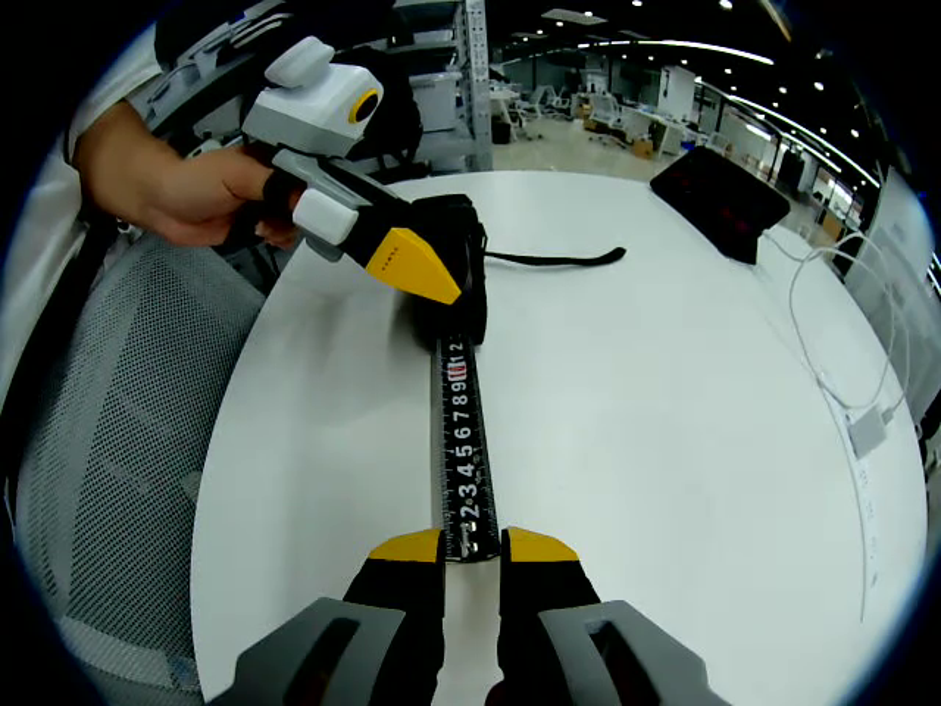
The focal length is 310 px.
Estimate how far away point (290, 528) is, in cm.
14.2
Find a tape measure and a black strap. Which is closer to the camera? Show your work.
Tape measure: pixel (468, 511), depth ≈ 11.8 cm
Black strap: pixel (612, 256), depth ≈ 26.3 cm
Depths: 11.8 < 26.3
Closer: tape measure
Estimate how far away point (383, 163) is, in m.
0.750
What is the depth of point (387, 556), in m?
0.080
